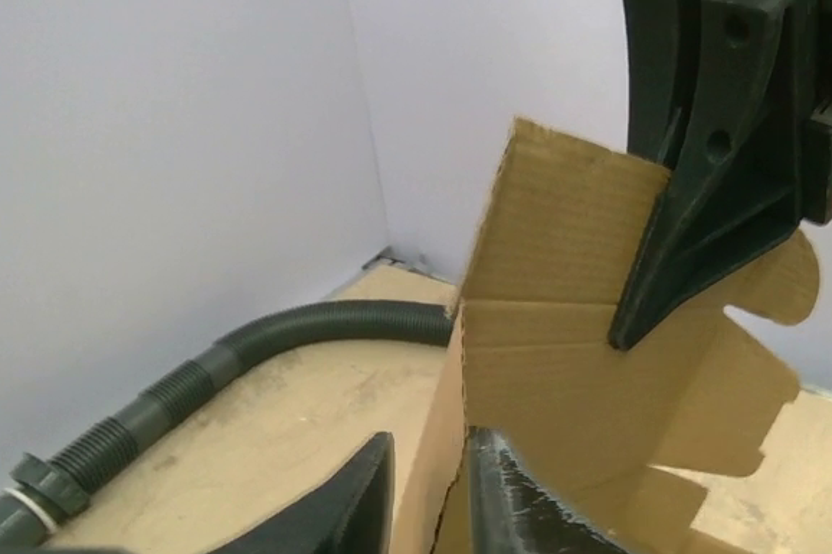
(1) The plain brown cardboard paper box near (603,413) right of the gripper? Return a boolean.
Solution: true
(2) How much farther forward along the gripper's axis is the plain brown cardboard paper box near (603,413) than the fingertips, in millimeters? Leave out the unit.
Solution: 64
